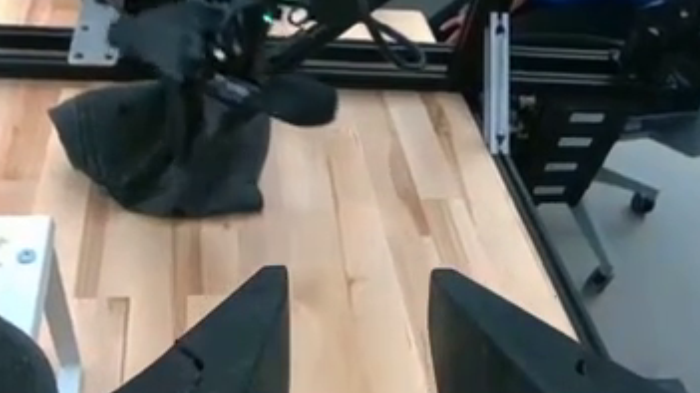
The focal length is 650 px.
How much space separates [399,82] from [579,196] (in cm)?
33.5

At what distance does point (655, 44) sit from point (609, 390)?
32.22 inches

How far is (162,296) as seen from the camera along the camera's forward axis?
0.499 meters

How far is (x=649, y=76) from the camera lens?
0.811 meters

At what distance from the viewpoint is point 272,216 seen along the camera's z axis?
579 mm

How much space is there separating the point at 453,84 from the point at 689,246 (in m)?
1.421

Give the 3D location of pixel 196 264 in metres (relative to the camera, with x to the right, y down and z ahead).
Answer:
(-0.127, 0.056, 0.527)

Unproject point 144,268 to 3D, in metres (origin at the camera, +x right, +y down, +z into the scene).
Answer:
(-0.167, 0.058, 0.514)

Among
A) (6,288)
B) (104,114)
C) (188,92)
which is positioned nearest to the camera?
(6,288)

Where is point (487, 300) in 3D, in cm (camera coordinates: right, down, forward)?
(1.9, 1.5, 9.3)

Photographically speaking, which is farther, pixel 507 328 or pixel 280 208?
pixel 280 208

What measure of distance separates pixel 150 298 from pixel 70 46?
0.335m

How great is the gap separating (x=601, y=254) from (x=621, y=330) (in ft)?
0.689

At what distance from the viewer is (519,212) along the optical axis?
2.109 feet

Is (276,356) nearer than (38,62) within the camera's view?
Yes

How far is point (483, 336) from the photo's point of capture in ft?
0.271

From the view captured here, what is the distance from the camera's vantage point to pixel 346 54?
749mm

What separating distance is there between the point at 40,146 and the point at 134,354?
242 millimetres

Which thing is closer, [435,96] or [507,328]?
[507,328]

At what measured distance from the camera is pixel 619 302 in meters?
1.686

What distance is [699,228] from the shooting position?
6.365 feet

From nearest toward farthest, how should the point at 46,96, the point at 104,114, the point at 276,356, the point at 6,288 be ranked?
the point at 276,356, the point at 6,288, the point at 104,114, the point at 46,96

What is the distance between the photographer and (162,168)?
566mm
